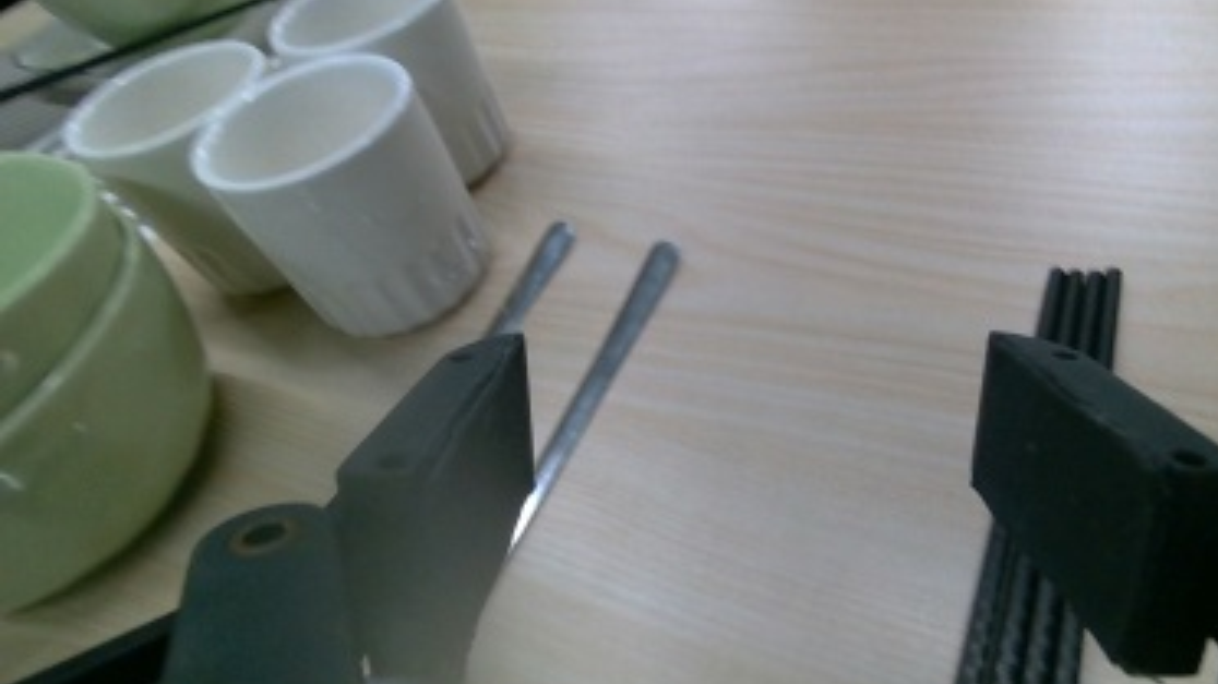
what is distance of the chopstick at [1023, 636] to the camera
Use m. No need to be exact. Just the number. 0.15
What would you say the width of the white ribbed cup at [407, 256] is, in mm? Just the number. 60
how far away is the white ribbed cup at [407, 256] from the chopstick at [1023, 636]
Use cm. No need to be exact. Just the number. 19
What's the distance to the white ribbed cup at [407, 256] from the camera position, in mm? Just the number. 212
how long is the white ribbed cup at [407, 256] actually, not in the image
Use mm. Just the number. 87
